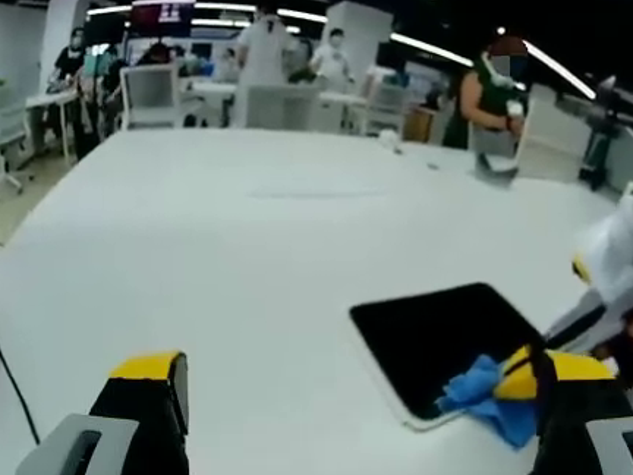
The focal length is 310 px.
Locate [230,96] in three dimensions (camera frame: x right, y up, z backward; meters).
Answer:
(-0.800, 1.246, -2.529)

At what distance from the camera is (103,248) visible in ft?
1.215

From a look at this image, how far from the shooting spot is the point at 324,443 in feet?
0.672

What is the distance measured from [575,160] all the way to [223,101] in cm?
273.0

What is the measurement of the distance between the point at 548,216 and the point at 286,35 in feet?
7.658

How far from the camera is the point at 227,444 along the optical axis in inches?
7.59

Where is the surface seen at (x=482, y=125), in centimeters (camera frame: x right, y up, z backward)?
(86.2, 58.5, -139.0)

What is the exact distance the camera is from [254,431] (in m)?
0.207

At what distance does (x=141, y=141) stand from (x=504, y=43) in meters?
1.798

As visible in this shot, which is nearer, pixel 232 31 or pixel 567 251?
pixel 567 251

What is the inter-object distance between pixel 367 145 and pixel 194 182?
0.721 m

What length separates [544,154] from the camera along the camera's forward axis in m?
1.141

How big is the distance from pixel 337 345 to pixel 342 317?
42 millimetres

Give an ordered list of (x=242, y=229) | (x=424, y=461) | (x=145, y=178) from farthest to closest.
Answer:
1. (x=145, y=178)
2. (x=242, y=229)
3. (x=424, y=461)

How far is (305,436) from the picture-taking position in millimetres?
210

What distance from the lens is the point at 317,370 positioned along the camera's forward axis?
26.9 centimetres

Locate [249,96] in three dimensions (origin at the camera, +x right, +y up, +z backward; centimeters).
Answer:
(-39.8, 79.4, -162.4)

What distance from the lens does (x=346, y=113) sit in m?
2.928

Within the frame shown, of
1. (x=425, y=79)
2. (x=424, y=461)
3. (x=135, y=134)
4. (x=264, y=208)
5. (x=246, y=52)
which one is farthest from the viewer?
(x=425, y=79)

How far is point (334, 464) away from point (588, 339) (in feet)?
0.707

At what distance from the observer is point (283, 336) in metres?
0.302

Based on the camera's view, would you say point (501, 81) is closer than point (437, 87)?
Yes

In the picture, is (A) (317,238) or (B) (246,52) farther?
(B) (246,52)
